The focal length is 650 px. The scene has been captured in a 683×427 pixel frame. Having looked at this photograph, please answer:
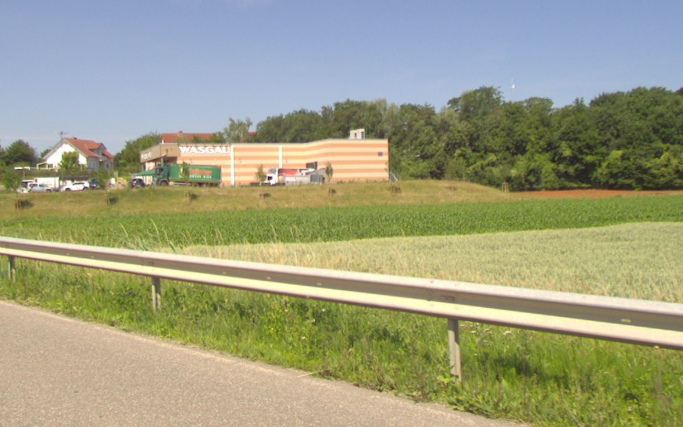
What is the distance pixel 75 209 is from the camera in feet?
244

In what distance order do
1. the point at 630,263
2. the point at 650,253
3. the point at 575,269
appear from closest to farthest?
the point at 575,269, the point at 630,263, the point at 650,253

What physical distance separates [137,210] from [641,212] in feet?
176

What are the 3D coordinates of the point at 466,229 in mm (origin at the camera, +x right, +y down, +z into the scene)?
(7438, 919, 40256)

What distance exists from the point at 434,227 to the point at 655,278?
2885 cm

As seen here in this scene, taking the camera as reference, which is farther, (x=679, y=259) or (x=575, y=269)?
(x=679, y=259)

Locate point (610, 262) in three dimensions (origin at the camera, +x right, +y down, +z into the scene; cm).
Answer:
(735, 128, 1872)

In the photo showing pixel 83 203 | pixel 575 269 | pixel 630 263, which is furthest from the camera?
pixel 83 203

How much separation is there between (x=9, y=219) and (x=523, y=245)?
62660 millimetres

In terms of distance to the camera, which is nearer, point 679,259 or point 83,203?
point 679,259

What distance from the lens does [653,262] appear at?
18485 mm

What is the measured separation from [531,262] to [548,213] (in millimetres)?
40948

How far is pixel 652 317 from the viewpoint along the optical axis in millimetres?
11821

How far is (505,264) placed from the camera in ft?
59.2

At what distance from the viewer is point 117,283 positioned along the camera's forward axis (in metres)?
9.69

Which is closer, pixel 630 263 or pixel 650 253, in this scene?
pixel 630 263

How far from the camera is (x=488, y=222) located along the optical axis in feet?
155

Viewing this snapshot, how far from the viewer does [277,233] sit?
39601mm

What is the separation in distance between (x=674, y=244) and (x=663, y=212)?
1356 inches

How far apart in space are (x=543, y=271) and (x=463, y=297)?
11.5 ft

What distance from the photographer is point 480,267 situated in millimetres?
17454

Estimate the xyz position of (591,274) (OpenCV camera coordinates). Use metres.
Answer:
(5.58, 1.32, 15.31)

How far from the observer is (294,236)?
37.1m
